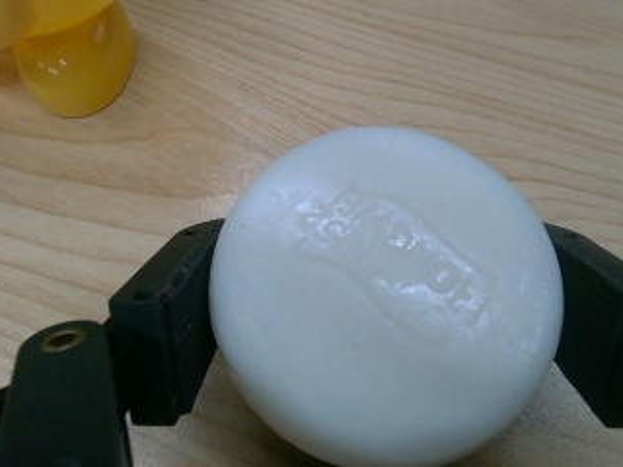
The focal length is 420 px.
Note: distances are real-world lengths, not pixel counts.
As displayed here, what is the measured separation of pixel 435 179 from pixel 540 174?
0.066 m

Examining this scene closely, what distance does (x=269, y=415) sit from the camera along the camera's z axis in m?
0.067

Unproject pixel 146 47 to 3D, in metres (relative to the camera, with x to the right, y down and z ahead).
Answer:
(-0.056, -0.064, 0.149)

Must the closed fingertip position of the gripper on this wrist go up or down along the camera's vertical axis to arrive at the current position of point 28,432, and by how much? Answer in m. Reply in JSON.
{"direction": "down", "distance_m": 0.016}

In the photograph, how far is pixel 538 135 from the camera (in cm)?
12.8

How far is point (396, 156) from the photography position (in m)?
0.078

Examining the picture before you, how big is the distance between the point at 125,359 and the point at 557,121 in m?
0.136

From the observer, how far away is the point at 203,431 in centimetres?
9.7

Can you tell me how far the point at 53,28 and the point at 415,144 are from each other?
0.098 meters

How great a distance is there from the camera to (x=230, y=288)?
73 mm

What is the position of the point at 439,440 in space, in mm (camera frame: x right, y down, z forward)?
(19, 31, 61)

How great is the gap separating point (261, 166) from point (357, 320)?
7.2 centimetres

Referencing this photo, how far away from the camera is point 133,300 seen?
2.62 inches

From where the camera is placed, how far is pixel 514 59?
0.142 meters

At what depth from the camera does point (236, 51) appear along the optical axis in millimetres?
147

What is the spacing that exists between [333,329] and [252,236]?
2.2 cm

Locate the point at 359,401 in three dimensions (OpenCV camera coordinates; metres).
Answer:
(0.007, 0.025, 0.063)

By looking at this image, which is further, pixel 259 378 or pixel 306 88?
pixel 306 88

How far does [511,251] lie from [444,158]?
0.069ft

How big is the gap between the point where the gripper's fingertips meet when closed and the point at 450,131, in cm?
5.1

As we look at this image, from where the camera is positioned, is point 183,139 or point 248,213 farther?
point 183,139

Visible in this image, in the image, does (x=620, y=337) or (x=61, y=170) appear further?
(x=61, y=170)

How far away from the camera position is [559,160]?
0.407 feet

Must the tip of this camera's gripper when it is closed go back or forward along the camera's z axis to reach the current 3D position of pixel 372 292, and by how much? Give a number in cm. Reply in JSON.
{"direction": "back", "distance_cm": 4.4}

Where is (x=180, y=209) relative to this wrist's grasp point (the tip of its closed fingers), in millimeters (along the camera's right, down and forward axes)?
(-53, -13, 10)
